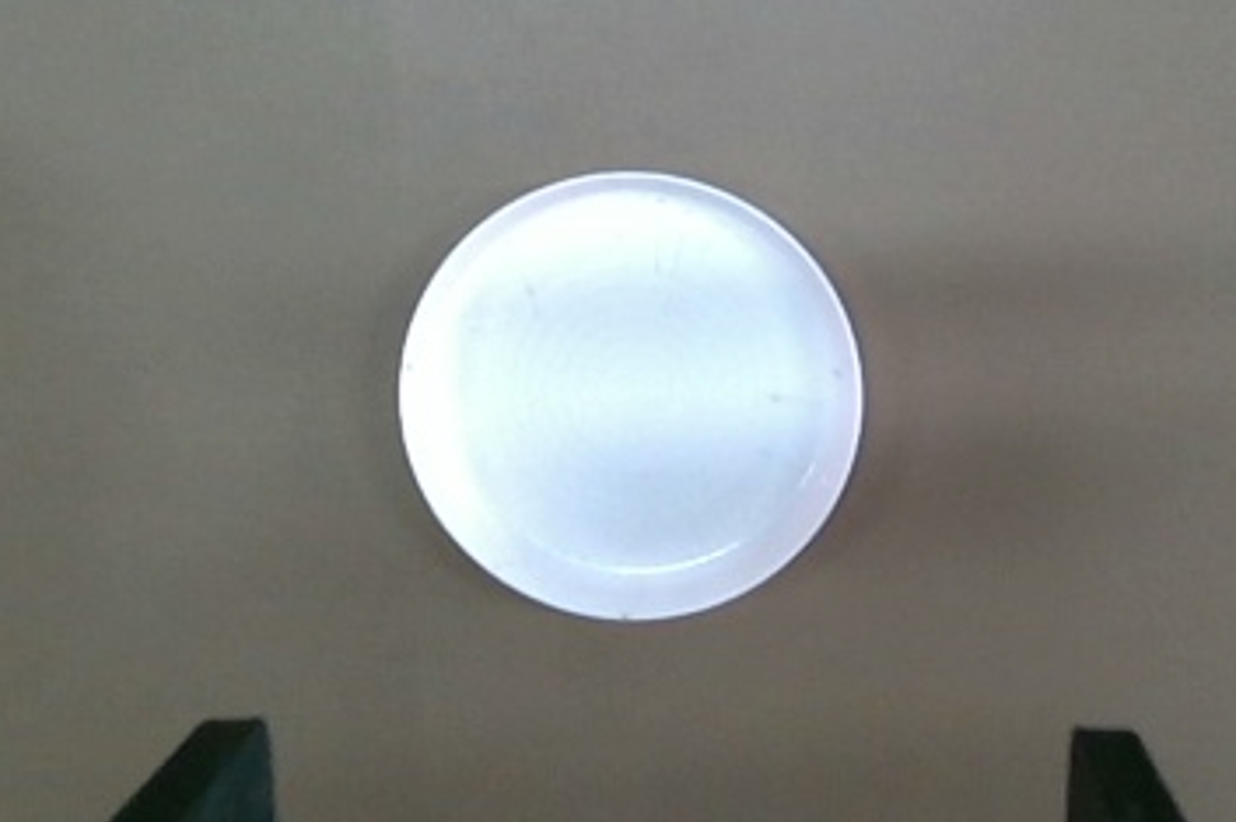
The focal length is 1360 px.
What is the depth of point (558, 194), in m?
0.533
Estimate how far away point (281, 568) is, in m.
0.569
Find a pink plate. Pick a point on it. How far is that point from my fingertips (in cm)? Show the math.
Where the fingertips would meet: at (686, 761), depth ≈ 16.4 cm
Pink plate: at (632, 397), depth ≈ 56.1 cm
Ahead = object depth - fingertip depth = 56.1 - 16.4 = 39.7 cm
Right of the fingertips ≈ -4.9 cm
Down from the fingertips ≈ -0.7 cm
Straight-line distance = sqrt(ahead^2 + right^2 + down^2) = sqrt(39.7^2 + (-4.9)^2 + (-0.7)^2) = 40.0 cm
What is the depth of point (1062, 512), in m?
0.576
